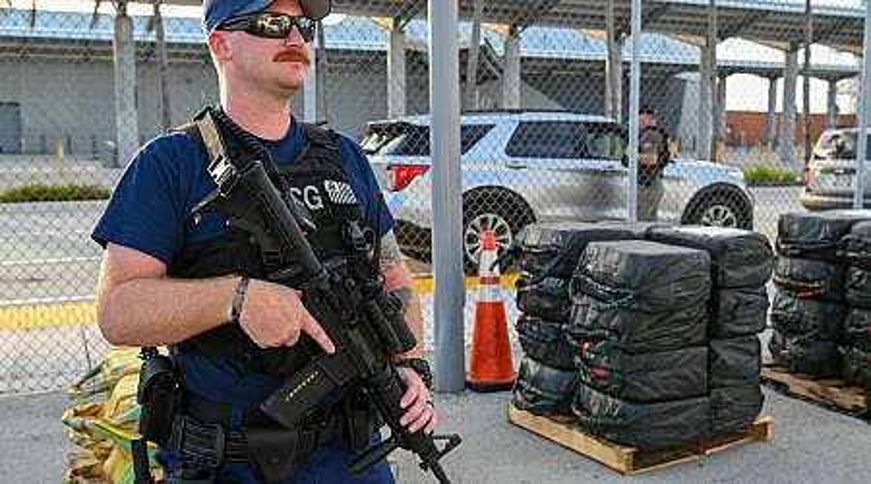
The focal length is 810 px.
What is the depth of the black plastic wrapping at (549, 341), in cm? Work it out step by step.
Edges: (518, 316), (576, 369)
Physical size ≈ 41.6 cm
Size in the image = √((576 − 518)² + (369 − 316)²) = 79 px
Depth = focal length × physical size / size in the image = 810 × 41.6 / 79 = 426.5 cm
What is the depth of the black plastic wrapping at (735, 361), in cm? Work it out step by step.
Edges: (708, 363), (762, 364)
Physical size ≈ 26.6 cm
Size in the image = √((762 − 708)² + (364 − 363)²) = 54 px
Depth = focal length × physical size / size in the image = 810 × 26.6 / 54 = 399.0 cm
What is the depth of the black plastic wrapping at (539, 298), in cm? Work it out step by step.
Edges: (515, 298), (570, 298)
Physical size ≈ 29.2 cm
Size in the image = 570 − 515 = 55 px
Depth = focal length × physical size / size in the image = 810 × 29.2 / 55 = 430.0 cm
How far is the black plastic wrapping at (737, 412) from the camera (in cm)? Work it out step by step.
Edges: (710, 401), (764, 401)
Physical size ≈ 26.9 cm
Size in the image = 764 − 710 = 54 px
Depth = focal length × physical size / size in the image = 810 × 26.9 / 54 = 403.5 cm
